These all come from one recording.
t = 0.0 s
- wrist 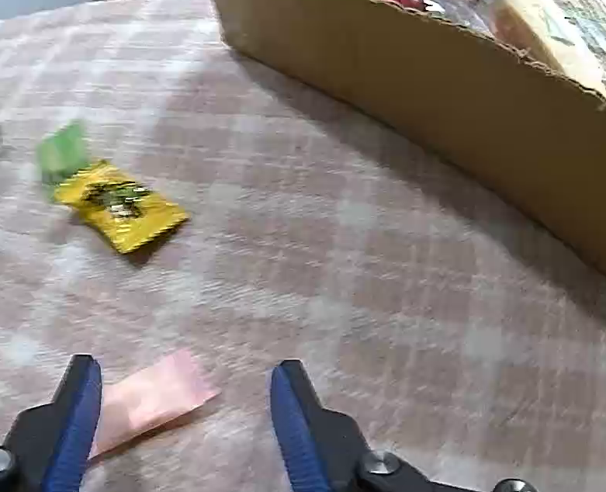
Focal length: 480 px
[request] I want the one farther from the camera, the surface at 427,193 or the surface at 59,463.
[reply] The surface at 427,193.
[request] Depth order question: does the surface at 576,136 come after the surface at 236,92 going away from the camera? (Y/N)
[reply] N.
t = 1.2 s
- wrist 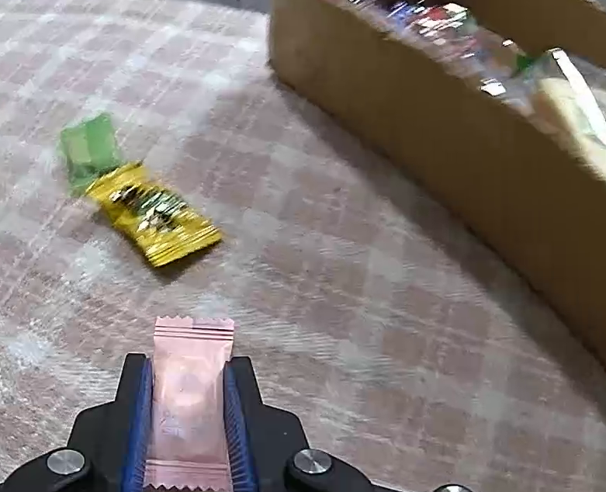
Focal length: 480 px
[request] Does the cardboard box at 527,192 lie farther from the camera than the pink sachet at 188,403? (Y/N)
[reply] Y.
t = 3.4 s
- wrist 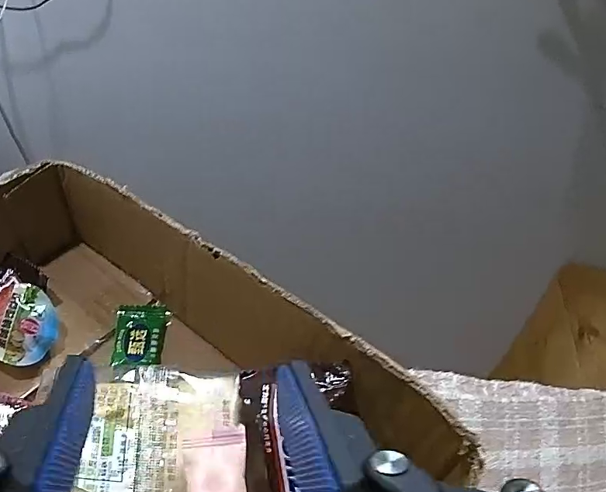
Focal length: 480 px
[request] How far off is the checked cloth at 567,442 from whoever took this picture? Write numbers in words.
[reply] Twenty-one centimetres.
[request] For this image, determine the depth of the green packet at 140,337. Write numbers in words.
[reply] Twenty-two centimetres.
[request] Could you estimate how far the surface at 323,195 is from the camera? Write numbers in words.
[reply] Sixty-two centimetres.
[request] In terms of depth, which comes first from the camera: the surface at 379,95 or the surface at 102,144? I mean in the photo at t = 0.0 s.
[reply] The surface at 379,95.
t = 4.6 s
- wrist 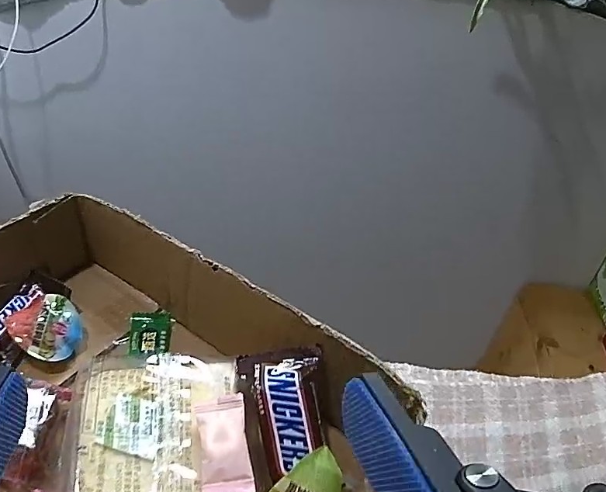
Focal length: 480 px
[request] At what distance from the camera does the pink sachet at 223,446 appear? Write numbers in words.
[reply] Nineteen centimetres.
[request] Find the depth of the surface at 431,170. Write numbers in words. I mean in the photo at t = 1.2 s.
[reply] Eighteen centimetres.
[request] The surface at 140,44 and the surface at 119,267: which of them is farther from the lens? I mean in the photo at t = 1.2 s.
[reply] The surface at 140,44.
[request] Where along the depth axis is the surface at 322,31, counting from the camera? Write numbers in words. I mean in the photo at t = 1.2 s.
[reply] Seventeen centimetres.
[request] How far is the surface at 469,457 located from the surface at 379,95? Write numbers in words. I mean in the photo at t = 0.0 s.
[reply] Twelve centimetres.
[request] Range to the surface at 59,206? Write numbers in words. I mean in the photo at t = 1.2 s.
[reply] Seventeen centimetres.
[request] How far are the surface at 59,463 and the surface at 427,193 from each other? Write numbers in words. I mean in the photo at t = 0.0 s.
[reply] Fourteen centimetres.
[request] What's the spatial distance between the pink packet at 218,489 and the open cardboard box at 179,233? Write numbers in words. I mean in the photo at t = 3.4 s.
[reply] Eleven centimetres.
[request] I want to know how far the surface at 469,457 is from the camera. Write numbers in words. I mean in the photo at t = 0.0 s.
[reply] Eleven centimetres.
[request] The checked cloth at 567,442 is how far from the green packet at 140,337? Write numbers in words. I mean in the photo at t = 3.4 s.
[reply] Twenty-three centimetres.
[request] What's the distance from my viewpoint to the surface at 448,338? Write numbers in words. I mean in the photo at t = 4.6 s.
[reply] Eighty-two centimetres.
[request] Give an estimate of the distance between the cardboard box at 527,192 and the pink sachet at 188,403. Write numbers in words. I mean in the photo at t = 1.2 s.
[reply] Twelve centimetres.
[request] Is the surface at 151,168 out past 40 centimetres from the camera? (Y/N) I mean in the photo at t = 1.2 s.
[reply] N.
